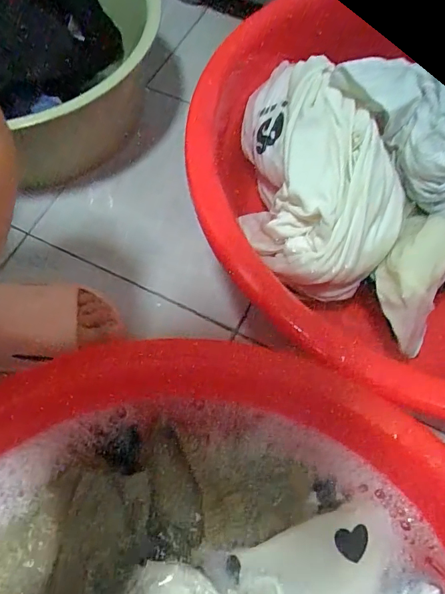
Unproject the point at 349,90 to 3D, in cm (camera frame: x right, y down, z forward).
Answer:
(11.3, -18.4, 37.4)

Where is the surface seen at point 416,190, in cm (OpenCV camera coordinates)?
(17.4, -9.5, 37.6)

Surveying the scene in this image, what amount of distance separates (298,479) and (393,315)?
0.529ft

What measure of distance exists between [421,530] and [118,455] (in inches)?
9.13

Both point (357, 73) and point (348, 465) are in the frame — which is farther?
point (357, 73)

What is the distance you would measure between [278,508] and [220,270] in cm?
26.7

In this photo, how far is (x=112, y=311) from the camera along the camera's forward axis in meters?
0.49

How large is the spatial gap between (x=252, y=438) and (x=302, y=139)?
0.851 ft

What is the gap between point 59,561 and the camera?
0.30 m

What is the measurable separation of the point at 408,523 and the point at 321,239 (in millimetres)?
229

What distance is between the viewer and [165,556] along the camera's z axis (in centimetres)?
30.4

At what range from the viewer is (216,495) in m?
0.32

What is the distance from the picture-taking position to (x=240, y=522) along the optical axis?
0.31 m

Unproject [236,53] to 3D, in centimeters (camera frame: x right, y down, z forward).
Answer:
(1.3, -22.9, 39.6)

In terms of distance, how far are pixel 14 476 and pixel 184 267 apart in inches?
11.12

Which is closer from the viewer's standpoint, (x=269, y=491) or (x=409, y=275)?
(x=269, y=491)

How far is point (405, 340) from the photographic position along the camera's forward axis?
37.2cm

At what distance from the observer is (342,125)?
14.49 inches

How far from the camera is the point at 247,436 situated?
1.090 ft

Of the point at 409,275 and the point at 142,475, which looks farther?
the point at 409,275

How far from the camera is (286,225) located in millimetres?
382
